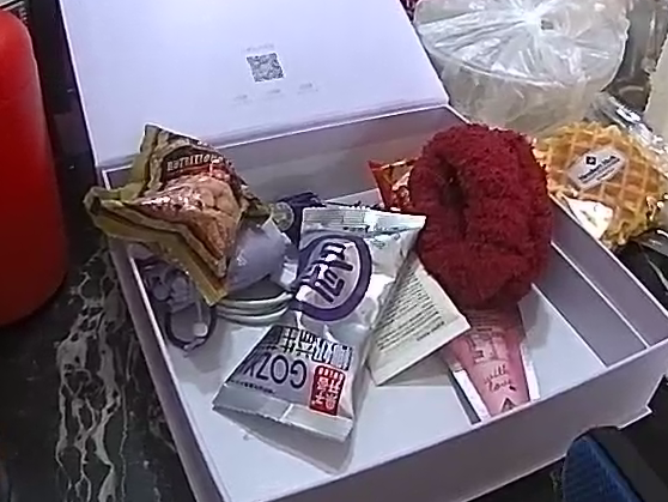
In a per-half count of items, which half's total, right or left, does the dark red scrunchie add to? Answer: right
If one sentence says the dark red scrunchie is not left of centre and another says the dark red scrunchie is not right of centre, which sentence is wrong, the first or the second? Answer: the second
If you slide a sheet of paper down over the printed photo from its top edge, which of the silver packet at (296, 377) or the dark red scrunchie gets hidden first? Answer: the dark red scrunchie
